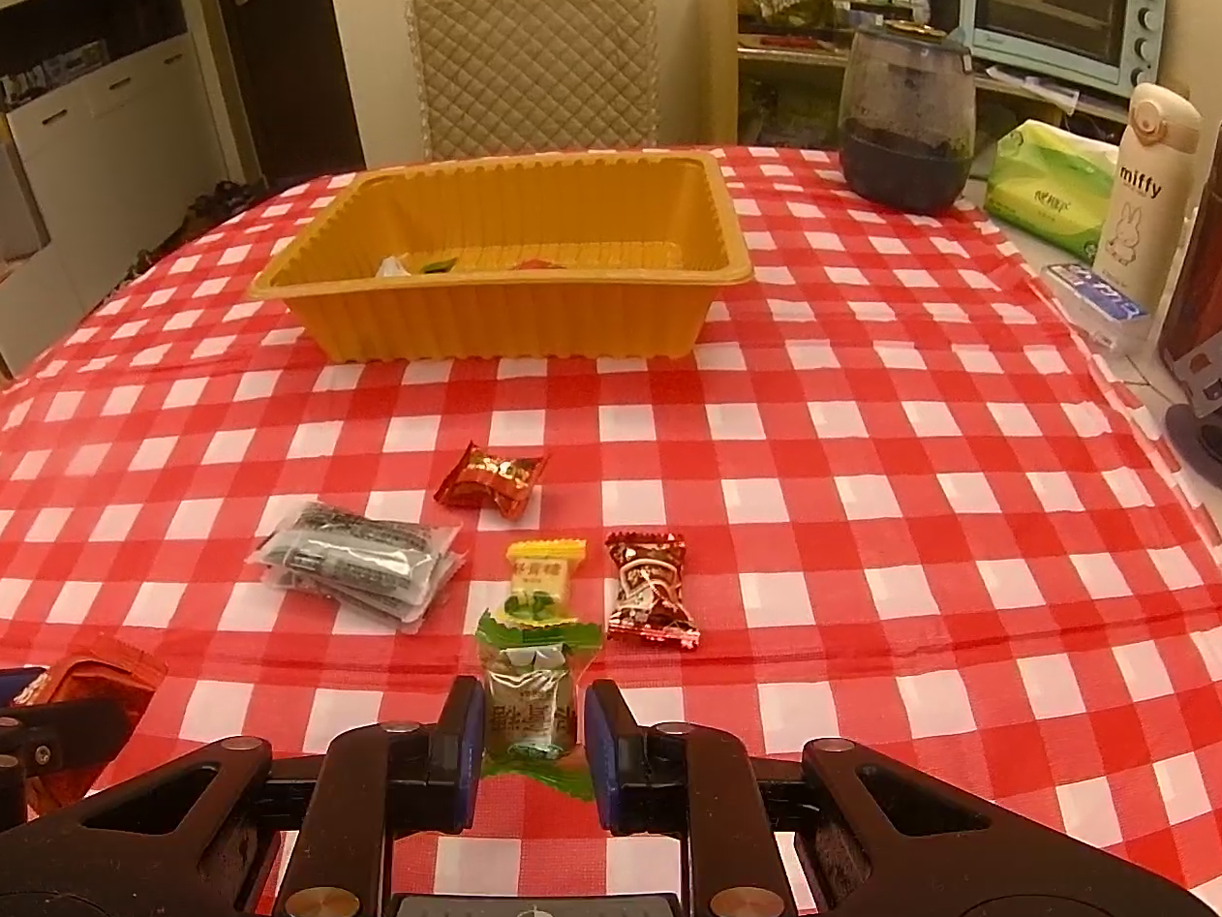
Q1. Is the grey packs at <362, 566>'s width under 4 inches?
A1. Yes

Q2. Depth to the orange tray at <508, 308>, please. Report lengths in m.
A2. Estimated at 0.371 metres.

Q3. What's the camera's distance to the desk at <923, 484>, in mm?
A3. It's about 311 millimetres away.

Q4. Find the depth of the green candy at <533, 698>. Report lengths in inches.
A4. Looks like 5.5 inches.

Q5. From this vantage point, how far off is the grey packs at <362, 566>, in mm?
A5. 283 millimetres from the camera.

